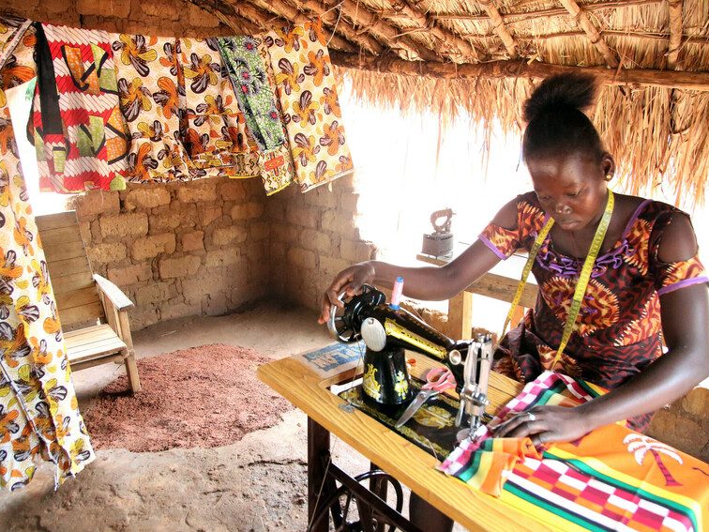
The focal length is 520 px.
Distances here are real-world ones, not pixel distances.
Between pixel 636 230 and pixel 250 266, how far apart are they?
423cm

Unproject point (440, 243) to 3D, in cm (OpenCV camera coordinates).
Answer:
(56, -15, 337)

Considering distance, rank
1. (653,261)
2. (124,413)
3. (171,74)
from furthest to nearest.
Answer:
(124,413) → (171,74) → (653,261)

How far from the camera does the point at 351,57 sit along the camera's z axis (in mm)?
3633

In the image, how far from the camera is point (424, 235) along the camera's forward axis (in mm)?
3432

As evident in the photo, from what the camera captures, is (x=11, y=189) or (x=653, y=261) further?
(x=11, y=189)

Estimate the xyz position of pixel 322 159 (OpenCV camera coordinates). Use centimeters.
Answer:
(-19, -64, 309)

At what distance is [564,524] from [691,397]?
2.27 m

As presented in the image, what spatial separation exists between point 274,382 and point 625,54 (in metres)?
2.23

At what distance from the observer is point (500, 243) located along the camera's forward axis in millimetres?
2072

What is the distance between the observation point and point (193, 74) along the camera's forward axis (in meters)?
2.71

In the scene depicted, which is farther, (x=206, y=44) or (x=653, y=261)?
(x=206, y=44)

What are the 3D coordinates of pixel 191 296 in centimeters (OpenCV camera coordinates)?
(-159, 30, 501)

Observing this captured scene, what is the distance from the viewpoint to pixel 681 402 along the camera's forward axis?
114 inches

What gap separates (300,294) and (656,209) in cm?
398

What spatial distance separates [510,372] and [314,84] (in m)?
1.96

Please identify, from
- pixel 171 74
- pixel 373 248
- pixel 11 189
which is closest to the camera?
pixel 11 189

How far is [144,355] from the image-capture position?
4.28m

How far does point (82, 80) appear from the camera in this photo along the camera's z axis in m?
2.38

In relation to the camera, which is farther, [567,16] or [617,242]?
[567,16]

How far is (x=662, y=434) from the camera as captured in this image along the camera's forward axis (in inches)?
119

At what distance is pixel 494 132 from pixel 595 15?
1121 mm

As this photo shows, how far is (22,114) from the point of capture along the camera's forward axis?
306 cm
